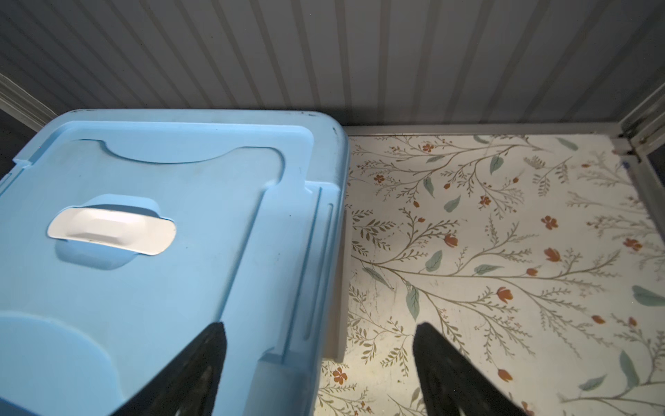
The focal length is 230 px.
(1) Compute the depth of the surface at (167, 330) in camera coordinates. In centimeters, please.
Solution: 13.8 cm.
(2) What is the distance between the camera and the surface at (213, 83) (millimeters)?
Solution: 433 mm.
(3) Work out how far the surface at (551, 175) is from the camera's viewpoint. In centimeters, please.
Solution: 31.2 cm.
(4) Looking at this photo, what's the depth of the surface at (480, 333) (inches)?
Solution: 9.8 in.
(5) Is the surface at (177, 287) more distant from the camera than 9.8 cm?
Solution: Yes.
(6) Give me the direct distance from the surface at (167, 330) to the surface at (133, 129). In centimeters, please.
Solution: 18.8 cm.
